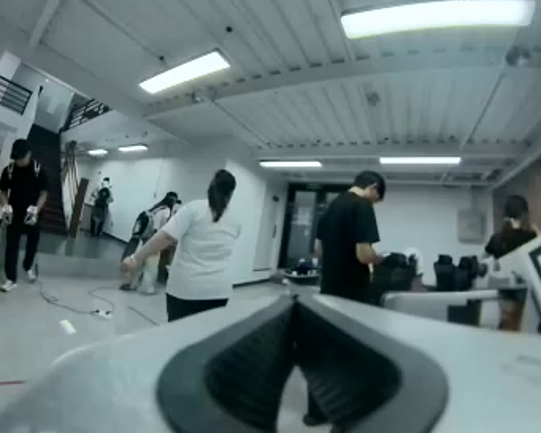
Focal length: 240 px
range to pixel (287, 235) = 573 cm
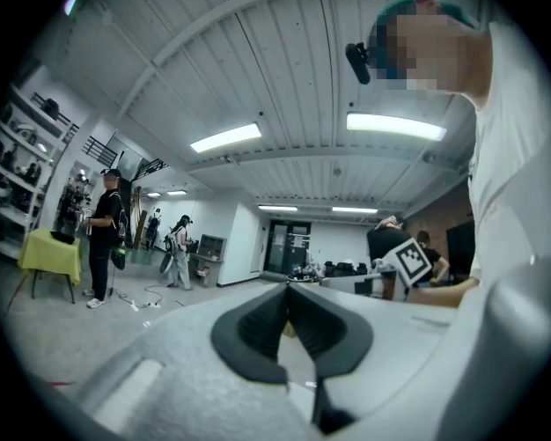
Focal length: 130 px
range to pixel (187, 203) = 462 cm
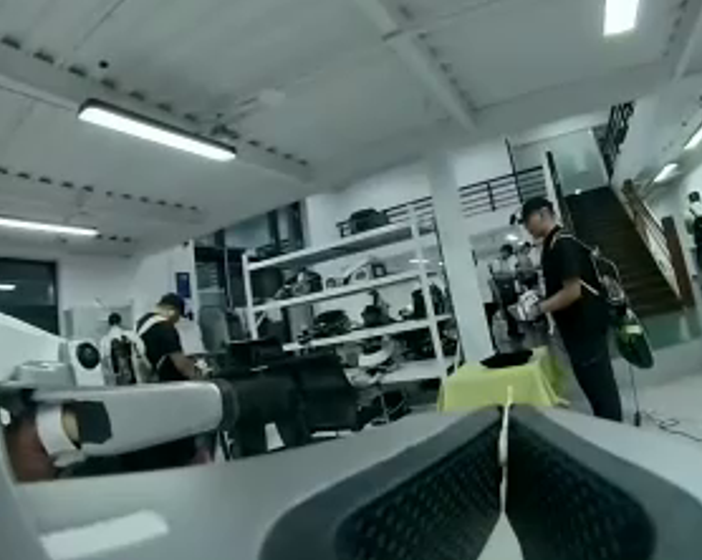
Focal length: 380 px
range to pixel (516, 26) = 224 cm
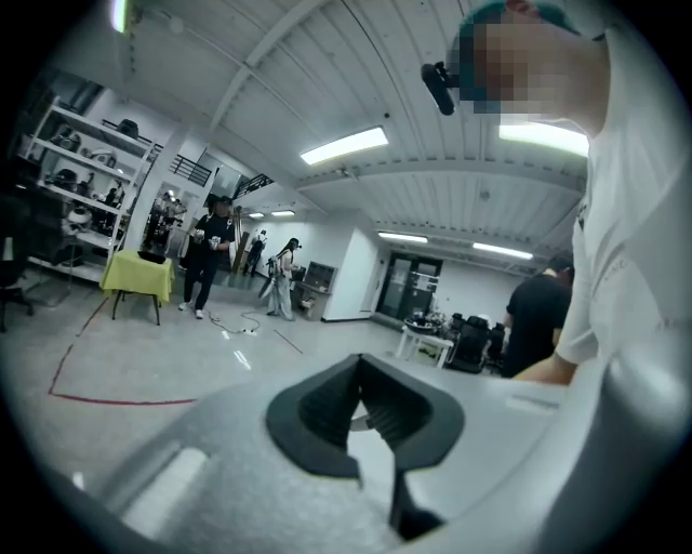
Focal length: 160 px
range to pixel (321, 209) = 441 cm
